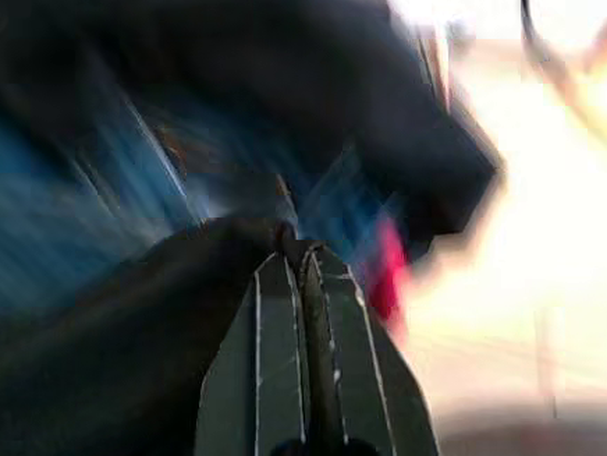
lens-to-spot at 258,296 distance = 8.2 cm.
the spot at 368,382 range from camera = 6.8 cm.
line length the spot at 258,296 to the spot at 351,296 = 1.3 cm.
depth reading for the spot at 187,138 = 30.5 cm.
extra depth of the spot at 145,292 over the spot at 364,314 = 2.6 cm.
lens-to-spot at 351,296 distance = 8.2 cm.
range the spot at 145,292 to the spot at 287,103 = 19.6 cm.
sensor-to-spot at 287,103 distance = 28.5 cm.
